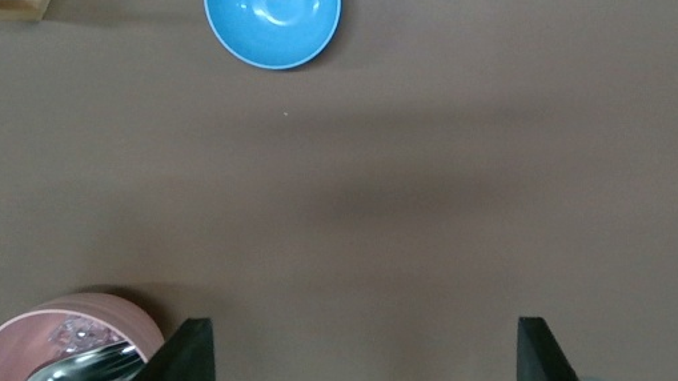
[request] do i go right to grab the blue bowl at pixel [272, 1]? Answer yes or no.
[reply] no
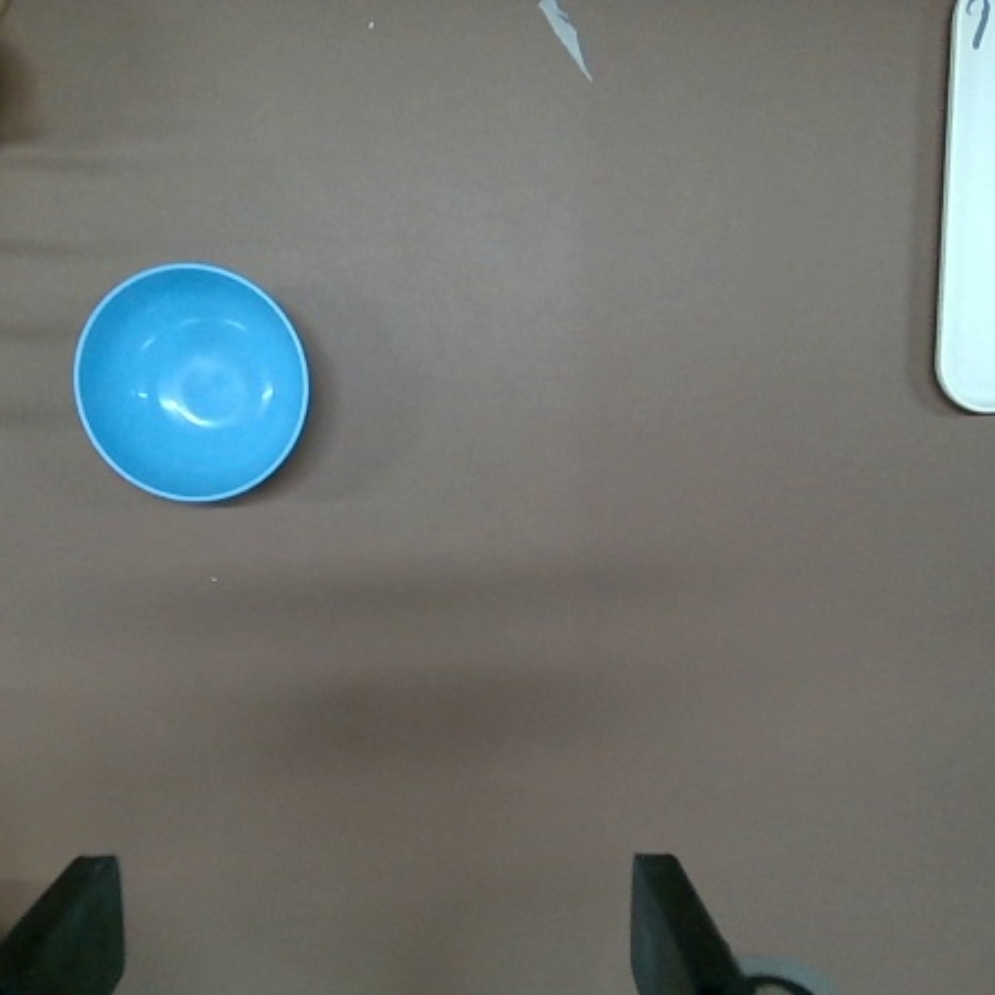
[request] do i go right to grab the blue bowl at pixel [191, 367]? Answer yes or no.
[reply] no
